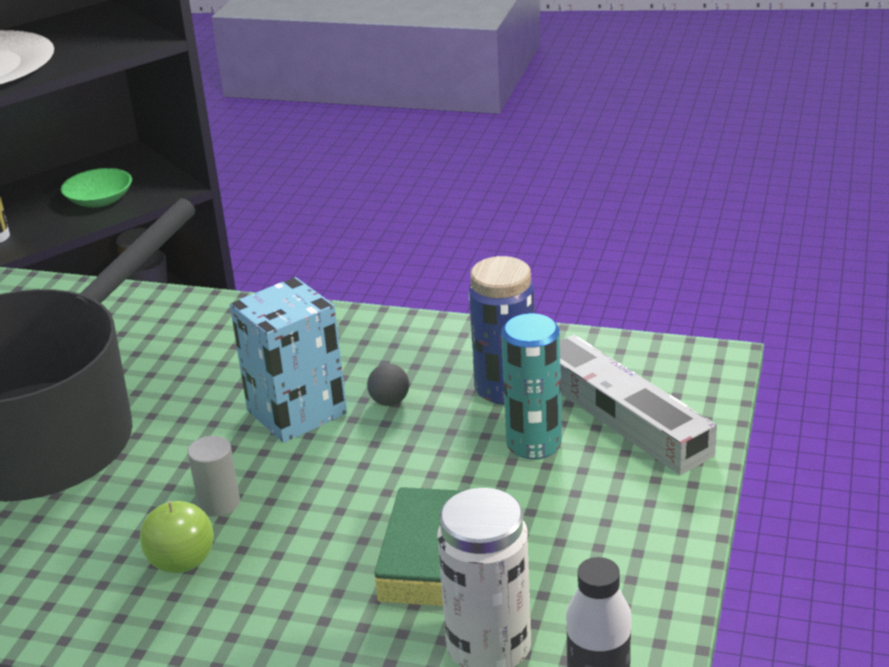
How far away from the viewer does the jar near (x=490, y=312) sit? ~4.4 ft
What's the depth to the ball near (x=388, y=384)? ~4.6 ft
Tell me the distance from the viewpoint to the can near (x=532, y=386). ~4.2 ft
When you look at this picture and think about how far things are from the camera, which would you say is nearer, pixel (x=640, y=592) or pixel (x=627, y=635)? Pixel (x=627, y=635)
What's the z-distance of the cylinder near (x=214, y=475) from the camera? ~4.2 ft
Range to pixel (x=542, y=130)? ~12.9 ft
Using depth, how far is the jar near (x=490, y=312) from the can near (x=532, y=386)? ~0.3 ft
